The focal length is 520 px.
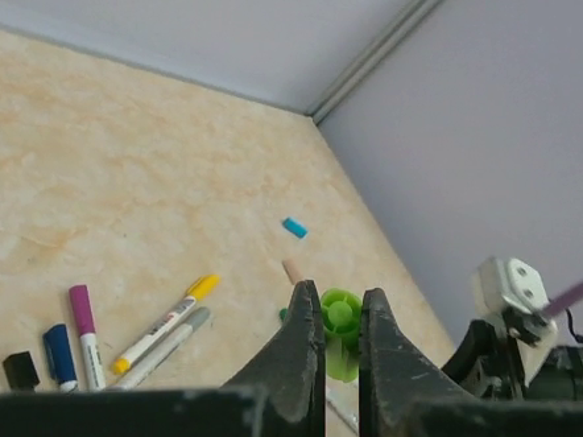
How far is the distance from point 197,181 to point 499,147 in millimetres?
467

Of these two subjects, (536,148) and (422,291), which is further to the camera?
(422,291)

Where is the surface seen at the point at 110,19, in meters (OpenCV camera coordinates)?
(-0.206, -0.228, 0.618)

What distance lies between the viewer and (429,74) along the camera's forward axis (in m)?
0.843

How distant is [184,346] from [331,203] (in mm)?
390

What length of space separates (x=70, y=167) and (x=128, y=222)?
0.069 meters

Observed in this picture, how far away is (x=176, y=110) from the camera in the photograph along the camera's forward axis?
0.648 metres

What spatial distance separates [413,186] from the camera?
0.859 meters

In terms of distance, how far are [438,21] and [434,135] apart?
0.609ft

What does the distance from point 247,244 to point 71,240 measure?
0.636ft

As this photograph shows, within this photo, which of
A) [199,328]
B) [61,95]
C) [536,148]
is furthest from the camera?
[536,148]

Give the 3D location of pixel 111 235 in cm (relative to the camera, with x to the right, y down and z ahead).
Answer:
(-15.3, 1.5, 45.8)

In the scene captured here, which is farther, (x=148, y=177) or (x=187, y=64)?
(x=187, y=64)

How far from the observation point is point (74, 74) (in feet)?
1.849

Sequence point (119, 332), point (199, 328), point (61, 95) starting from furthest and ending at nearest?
1. point (61, 95)
2. point (199, 328)
3. point (119, 332)

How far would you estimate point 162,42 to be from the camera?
68.2 cm

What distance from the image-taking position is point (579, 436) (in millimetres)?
30

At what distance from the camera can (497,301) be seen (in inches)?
12.01

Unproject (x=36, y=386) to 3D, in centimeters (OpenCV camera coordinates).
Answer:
(-15.6, 10.3, 32.9)

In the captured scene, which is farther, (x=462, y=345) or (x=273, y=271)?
(x=273, y=271)

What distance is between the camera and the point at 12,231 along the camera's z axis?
40.0 cm

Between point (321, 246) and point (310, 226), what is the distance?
3.2 centimetres

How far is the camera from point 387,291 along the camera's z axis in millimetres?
718
